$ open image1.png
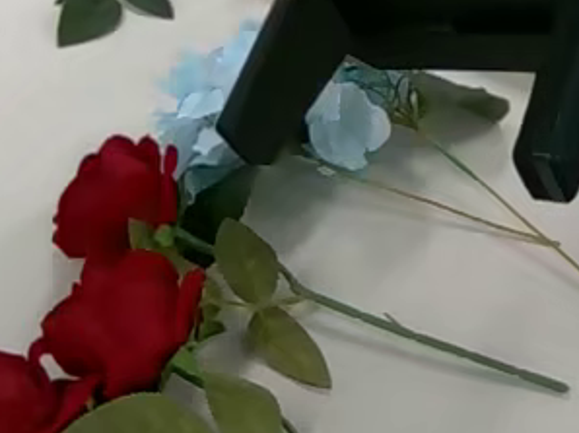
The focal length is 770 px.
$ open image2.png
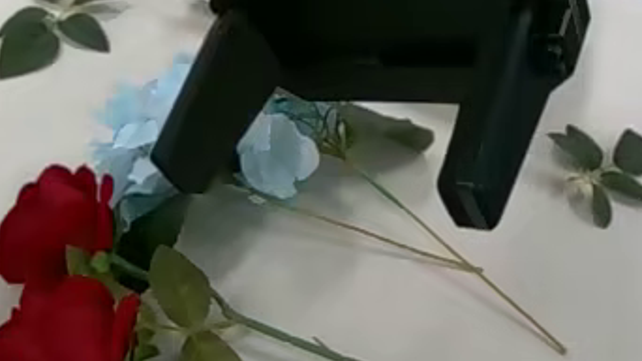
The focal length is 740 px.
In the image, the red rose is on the left.
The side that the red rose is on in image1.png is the left.
